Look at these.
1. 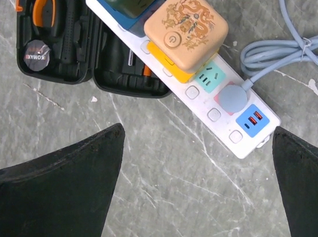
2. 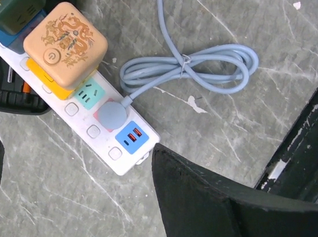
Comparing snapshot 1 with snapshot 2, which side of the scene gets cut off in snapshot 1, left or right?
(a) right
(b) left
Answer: a
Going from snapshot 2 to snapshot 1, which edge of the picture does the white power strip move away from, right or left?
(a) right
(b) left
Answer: b
